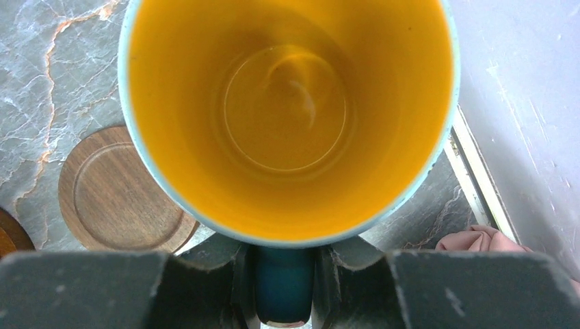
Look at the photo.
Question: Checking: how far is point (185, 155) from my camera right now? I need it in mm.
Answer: 93 mm from the camera.

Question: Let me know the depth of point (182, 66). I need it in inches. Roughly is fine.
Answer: 4 in from the camera.

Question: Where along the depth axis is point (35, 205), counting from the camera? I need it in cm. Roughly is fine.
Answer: Maybe 19 cm.

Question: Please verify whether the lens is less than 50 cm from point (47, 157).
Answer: yes

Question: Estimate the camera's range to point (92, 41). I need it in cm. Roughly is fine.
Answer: It's roughly 18 cm from the lens.

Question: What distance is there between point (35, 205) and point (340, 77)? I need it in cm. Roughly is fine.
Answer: I'd say 21 cm.

